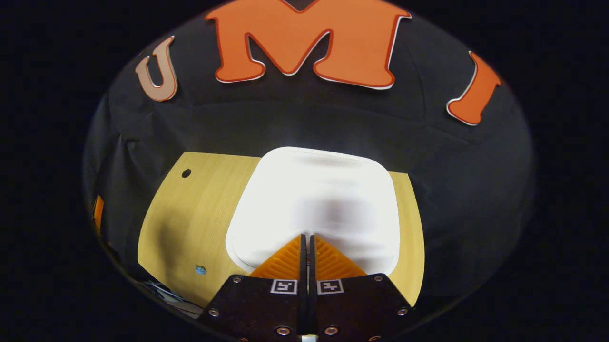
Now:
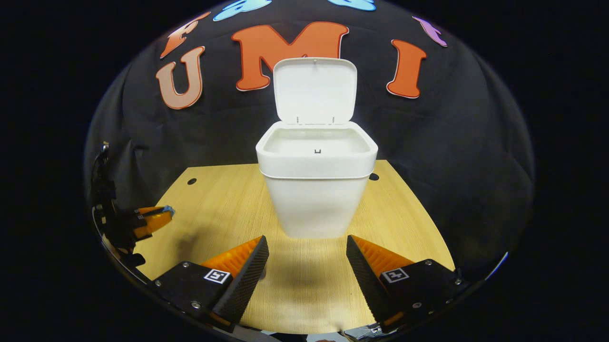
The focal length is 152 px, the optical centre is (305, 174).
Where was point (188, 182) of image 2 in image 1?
[183, 174]
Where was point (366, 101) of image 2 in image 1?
[412, 115]
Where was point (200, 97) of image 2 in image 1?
[177, 89]
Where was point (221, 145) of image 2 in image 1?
[215, 138]
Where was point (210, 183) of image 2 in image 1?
[205, 177]
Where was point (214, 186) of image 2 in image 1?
[209, 186]
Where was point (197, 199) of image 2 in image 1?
[192, 200]
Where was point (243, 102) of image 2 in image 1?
[232, 96]
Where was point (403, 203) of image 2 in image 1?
[405, 238]
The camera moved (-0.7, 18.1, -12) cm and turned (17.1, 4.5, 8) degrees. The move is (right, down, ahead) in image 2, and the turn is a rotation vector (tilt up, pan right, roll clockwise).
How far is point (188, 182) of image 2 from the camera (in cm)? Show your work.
Match in image 1: (183, 174)
Lens distortion: too large to triangulate
Estimated depth ≈ 55.0 cm
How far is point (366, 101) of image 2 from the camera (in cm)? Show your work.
Match in image 1: (412, 115)
Lens distortion: too large to triangulate
Estimated depth ≈ 42.6 cm
